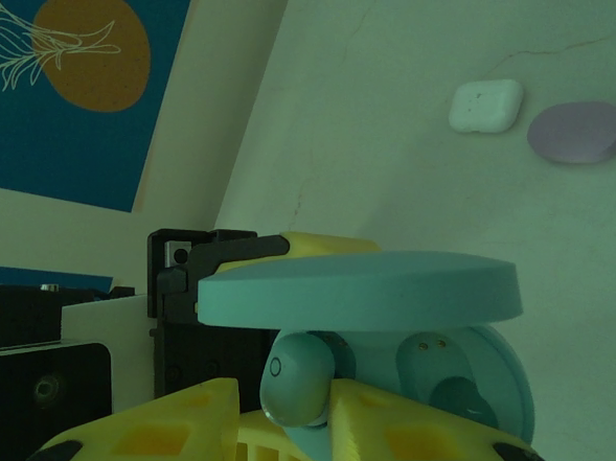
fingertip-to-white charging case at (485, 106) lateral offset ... Right by 17.3 cm
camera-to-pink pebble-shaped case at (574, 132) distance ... 29.0 cm
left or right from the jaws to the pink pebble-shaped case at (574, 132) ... Right
